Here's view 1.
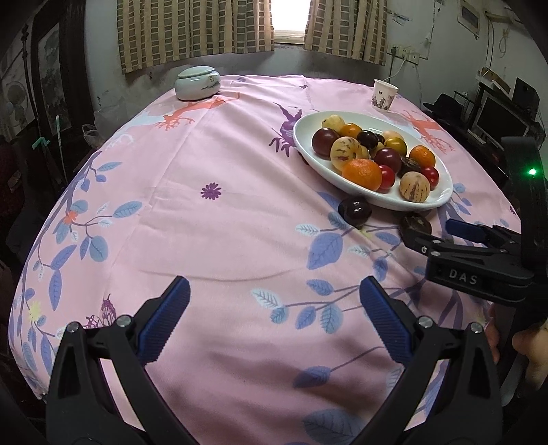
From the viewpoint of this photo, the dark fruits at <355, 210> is 0.195 m away.
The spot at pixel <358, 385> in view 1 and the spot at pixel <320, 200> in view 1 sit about 0.181 m from each other.
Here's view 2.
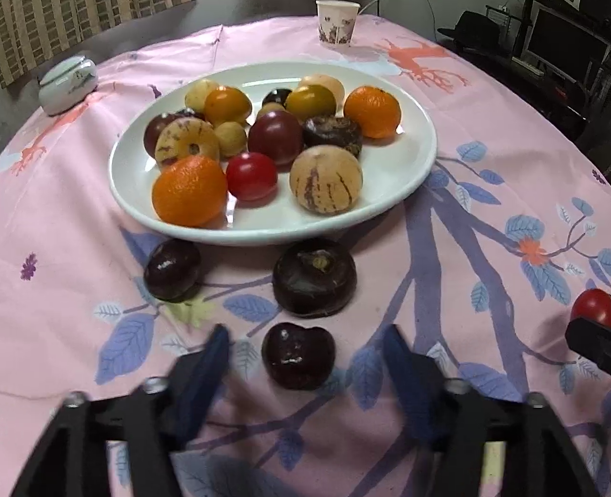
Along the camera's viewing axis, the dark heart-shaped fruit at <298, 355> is 0.114 m out.
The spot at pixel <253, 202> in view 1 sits 0.229 m from the camera.
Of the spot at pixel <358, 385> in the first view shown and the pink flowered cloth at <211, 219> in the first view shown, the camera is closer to the spot at pixel <358, 385> in the first view shown.
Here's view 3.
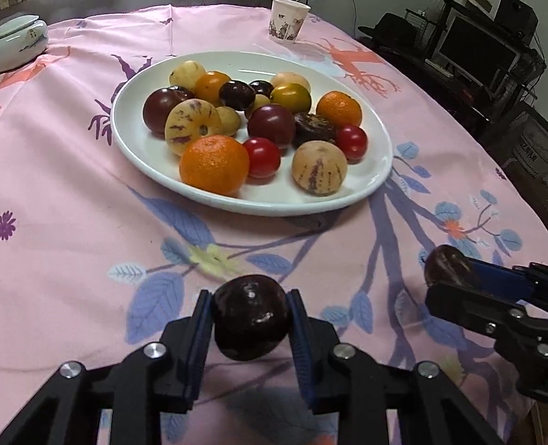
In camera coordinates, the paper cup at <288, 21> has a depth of 0.419 m.
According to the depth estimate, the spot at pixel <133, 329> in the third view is 0.135 m from the camera.
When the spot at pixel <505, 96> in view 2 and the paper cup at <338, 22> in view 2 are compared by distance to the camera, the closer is the spot at pixel <505, 96> in view 2.
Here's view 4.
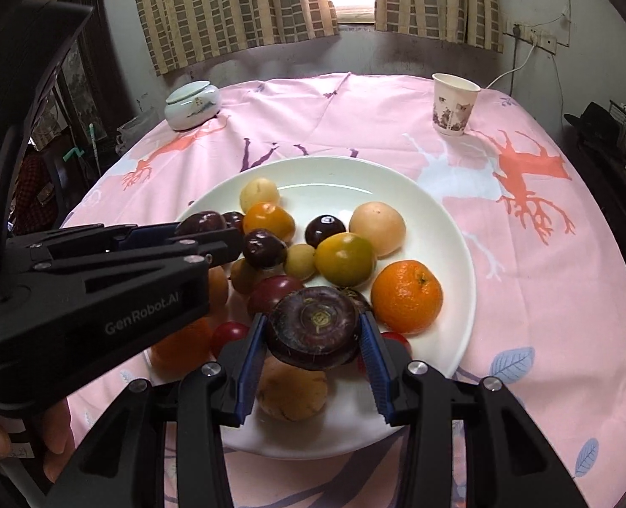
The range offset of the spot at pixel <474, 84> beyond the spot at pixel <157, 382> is 0.136 m.
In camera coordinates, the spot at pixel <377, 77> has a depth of 0.491 m.
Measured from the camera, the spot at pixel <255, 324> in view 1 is 0.143 m away.
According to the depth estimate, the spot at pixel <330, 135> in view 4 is 0.348 m from the camera.
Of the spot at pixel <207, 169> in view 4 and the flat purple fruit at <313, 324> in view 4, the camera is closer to the flat purple fruit at <313, 324> in view 4.
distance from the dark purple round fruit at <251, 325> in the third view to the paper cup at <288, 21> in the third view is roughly 0.512 m
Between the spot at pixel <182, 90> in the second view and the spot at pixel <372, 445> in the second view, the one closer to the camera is the spot at pixel <372, 445> in the second view.
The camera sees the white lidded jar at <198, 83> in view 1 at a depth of 0.458 m.
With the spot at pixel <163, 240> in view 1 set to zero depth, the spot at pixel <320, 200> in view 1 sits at 0.033 m.
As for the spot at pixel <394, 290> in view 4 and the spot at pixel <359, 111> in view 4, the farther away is the spot at pixel <359, 111> in view 4.
